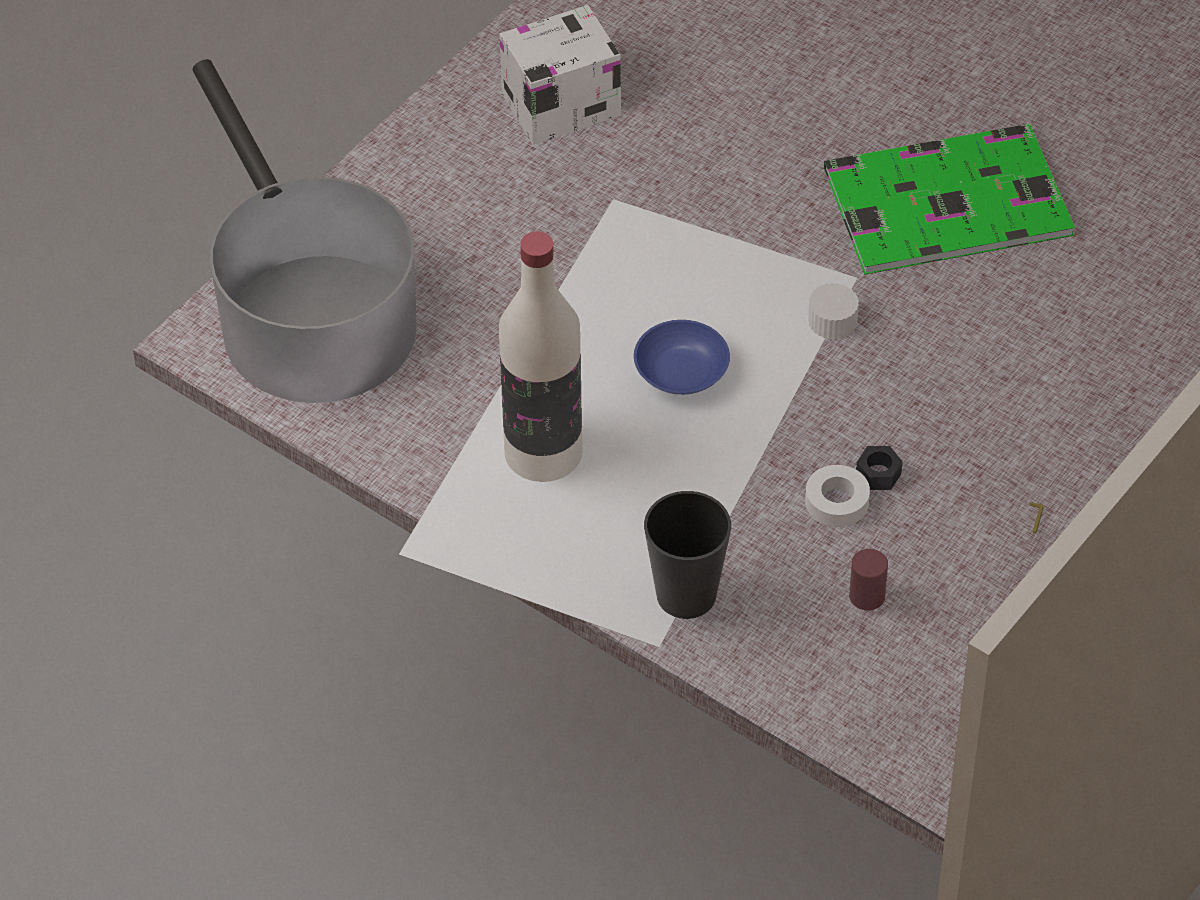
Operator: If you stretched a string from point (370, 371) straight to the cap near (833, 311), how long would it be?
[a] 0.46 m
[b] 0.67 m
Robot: a
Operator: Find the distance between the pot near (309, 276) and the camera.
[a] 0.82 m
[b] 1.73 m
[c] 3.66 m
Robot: c
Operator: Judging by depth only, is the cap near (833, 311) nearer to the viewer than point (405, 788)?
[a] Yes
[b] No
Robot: a
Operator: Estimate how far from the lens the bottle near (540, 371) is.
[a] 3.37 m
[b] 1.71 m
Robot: a
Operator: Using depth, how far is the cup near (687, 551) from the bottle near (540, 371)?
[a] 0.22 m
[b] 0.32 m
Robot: a
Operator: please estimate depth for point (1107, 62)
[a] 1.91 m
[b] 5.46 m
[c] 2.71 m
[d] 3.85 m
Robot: d
